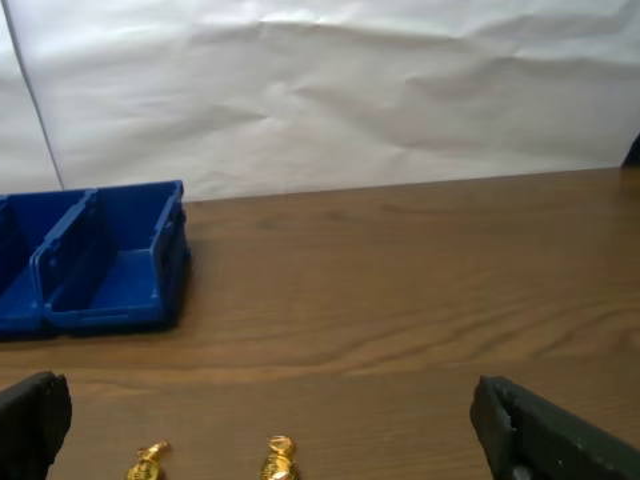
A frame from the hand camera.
(1) Depth estimate for the surface at x=324, y=259, please. Use cm.
Solution: 47.3 cm
(2) How distant is the surface at x=251, y=220 from the surface at x=628, y=258? Use cm.
Solution: 40.8 cm
(3) The surface at x=231, y=150 and the surface at x=628, y=258: which is further from the camera?
Solution: The surface at x=231, y=150
(4) Is the surface at x=251, y=220 nearer than 35 cm to the camera or not? (Y/N)
Solution: N
